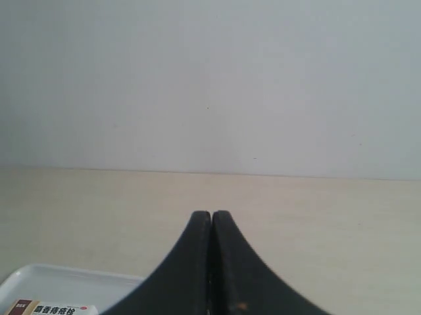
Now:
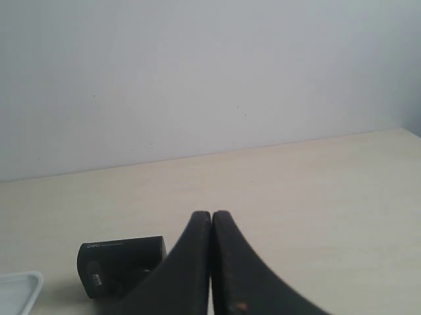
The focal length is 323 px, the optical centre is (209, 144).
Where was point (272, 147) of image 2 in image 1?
[385, 181]
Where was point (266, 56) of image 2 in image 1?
[398, 89]
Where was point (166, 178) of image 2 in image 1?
[267, 199]
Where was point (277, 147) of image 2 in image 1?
[391, 183]
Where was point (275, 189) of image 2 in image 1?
[386, 240]
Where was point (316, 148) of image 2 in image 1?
out of view
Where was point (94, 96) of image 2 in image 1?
[209, 110]
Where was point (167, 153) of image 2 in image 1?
[269, 169]
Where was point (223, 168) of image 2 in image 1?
[327, 199]
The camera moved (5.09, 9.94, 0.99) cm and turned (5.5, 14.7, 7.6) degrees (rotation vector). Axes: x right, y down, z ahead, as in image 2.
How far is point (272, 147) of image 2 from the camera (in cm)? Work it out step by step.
Same point in image 1: (385, 181)
Lens distortion: small
With the camera's turn undone = (385, 181) rotated by (-5.5, -14.7, -7.6) degrees = (295, 191)
Disparity in y = 191 − 147 = 44 px
Pixels from centre = 191 − 144 = 47 px
Depth = (focal length × move down − pixels from centre × move ahead) / disparity = (323 × 9.94 − 47 × 0.99) / 44 = (3210.62 − 46.53) / 44 = 3164.09 / 44 = 71.9 cm
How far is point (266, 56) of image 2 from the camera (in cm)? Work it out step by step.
Same point in image 1: (398, 89)
Lens distortion: small
With the camera's turn undone = (398, 89) rotated by (-5.5, -14.7, -7.6) degrees = (292, 108)
Disparity in y = 108 − 56 = 52 px
Pixels from centre = 108 − 144 = -36 px
Depth = (focal length × move down − pixels from centre × move ahead) / disparity = (323 × 9.94 − (-36) × 0.99) / 52 = (3210.62 − (-35.64)) / 52 = 3246.26 / 52 = 62.4 cm
